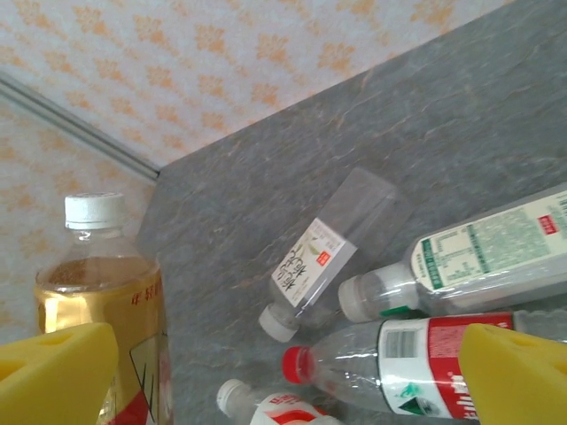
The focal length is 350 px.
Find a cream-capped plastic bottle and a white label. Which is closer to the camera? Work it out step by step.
Cream-capped plastic bottle: pixel (500, 258), depth ≈ 22.3 cm
White label: pixel (314, 252), depth ≈ 34.4 cm
Compare the depths: 22.3 < 34.4
Answer: cream-capped plastic bottle
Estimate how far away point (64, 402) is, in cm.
7.3
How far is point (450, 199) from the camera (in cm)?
33.3
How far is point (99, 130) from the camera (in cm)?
77.9
